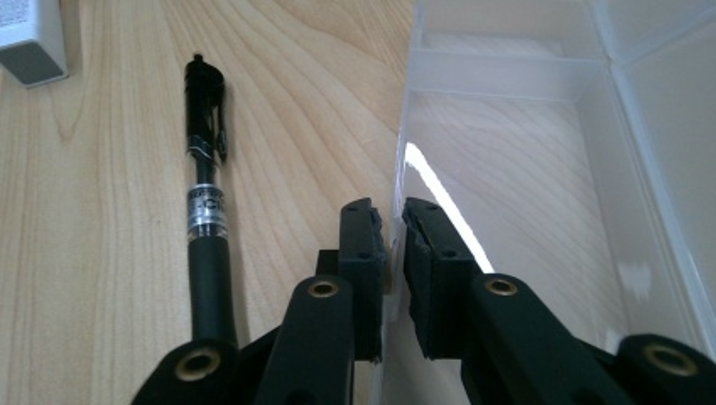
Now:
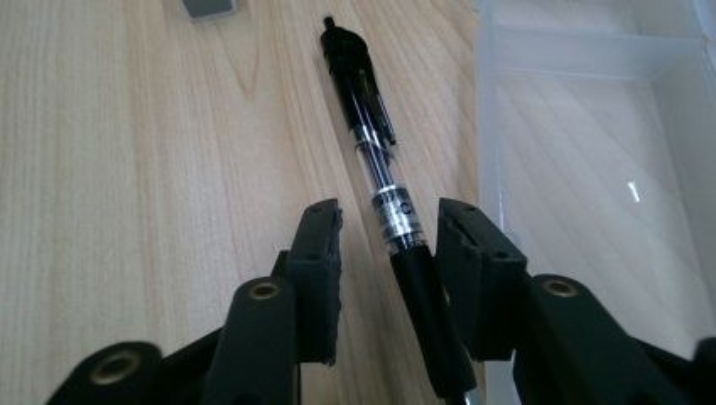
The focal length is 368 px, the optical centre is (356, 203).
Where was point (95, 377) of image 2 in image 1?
on the gripper
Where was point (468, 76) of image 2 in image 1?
[269, 101]
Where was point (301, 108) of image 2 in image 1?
[111, 146]
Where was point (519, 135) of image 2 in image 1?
[308, 143]
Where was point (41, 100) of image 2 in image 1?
out of view
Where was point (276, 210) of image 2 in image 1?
[68, 235]
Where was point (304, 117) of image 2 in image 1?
[113, 153]
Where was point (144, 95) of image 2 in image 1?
out of view
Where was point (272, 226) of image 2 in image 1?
[61, 251]
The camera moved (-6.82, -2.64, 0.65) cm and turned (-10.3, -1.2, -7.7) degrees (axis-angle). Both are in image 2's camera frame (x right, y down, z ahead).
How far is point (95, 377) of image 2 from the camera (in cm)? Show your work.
Match in image 1: it moves with the camera, so can't triangulate
Depth ≈ 5.2 cm
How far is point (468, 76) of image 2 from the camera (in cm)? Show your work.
Match in image 1: (269, 101)
Lens distortion: small
Corrected for the turn = (269, 101) rotated by (10.3, 1.2, 7.7) degrees = (291, 15)
Parallax in x = 291 - 468 = -177 px
Pixels from centre = 291 - 356 = -65 px
Depth = (focal length * move right - pixels from centre * move ahead) / parallax = (368 * (-6.82) - (-65) * 0.65) / (-177) = (-2509.76 - (-42.25)) / (-177) = -2467.51 / (-177) = 13.9 cm
